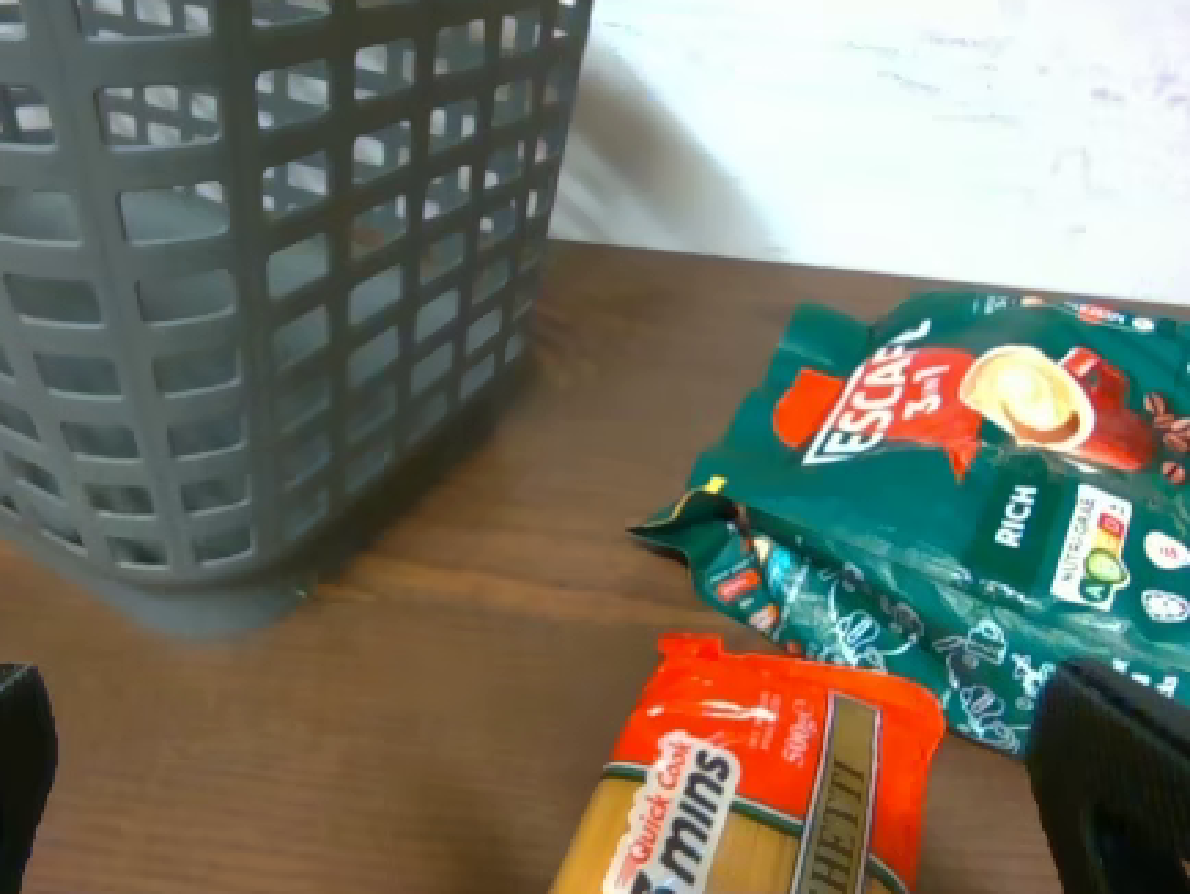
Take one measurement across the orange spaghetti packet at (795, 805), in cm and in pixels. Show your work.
Physical span ≈ 8.8 cm
Edge pixels: (603, 770), (921, 829)
Span in pixels = √((921 − 603)² + (829 − 770)²) = 323 px
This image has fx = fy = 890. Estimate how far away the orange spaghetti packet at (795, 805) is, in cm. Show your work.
Distance = focal length × physical span ÷ span in pixels = 890 × 8.8 ÷ 323 = 24.2 cm
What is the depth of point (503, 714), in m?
0.292
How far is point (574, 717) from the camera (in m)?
0.293
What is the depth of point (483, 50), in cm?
26.9
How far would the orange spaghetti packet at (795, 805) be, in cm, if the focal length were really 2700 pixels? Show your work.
Distance = focal length × physical span ÷ span in pixels = 2700 × 8.8 ÷ 323 = 73.6 cm
